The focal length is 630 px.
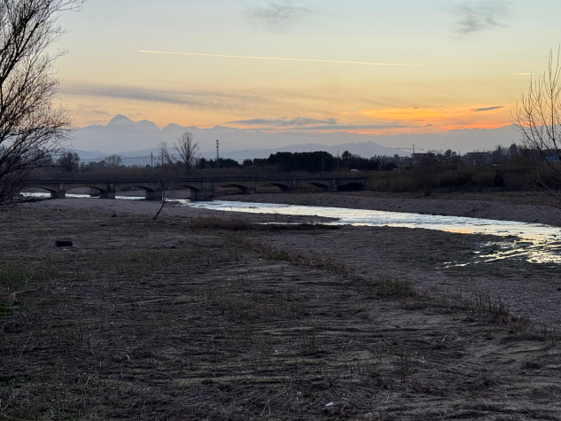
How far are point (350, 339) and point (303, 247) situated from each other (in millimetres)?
17997

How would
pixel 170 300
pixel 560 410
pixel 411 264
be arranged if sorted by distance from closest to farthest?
1. pixel 560 410
2. pixel 170 300
3. pixel 411 264

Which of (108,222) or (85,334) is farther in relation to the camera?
(108,222)

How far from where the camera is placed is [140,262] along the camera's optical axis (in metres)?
19.5

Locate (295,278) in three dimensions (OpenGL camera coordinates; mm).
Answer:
(405, -1829, -16763)

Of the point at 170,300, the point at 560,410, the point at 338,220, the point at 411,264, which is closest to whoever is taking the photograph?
the point at 560,410

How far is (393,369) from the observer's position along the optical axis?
8092mm

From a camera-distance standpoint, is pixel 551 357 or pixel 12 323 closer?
pixel 551 357

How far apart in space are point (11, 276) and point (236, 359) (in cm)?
902

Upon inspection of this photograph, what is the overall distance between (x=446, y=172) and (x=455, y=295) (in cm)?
6280

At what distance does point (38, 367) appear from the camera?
8323 mm

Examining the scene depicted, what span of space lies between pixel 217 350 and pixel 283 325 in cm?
189

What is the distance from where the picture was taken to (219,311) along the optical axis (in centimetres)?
1205

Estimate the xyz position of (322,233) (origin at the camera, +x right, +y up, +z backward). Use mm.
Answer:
(2426, -1343, -36391)

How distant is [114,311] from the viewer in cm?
1204

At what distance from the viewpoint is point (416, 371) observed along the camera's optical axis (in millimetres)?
7985

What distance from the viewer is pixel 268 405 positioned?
6846 millimetres

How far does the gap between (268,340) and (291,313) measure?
87.9 inches

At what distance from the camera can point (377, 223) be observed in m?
44.9

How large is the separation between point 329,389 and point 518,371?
2.66 m

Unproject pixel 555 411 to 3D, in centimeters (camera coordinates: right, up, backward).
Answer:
(285, -208, -643)

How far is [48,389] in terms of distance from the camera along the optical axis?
744cm
